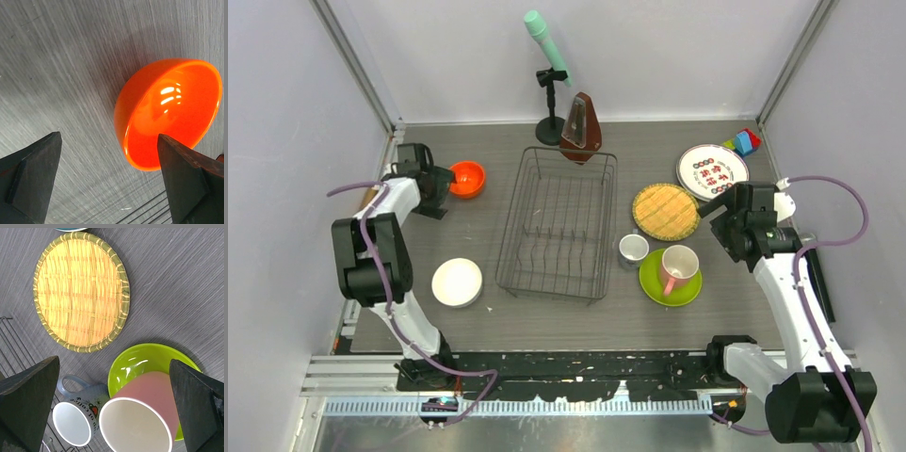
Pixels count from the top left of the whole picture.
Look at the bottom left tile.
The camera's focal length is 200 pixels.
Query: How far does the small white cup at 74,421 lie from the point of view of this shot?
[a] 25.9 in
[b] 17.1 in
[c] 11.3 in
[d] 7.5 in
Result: [c] 11.3 in
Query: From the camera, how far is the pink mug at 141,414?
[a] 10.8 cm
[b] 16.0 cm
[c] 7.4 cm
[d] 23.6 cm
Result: [d] 23.6 cm
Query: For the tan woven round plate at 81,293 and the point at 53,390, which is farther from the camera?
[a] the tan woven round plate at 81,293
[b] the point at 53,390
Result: [a] the tan woven round plate at 81,293
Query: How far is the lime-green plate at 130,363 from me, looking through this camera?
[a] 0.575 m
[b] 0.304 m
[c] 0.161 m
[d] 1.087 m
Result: [b] 0.304 m
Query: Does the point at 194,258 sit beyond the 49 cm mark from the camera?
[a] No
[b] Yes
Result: [a] No
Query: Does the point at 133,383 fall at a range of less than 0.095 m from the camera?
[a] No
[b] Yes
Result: [a] No
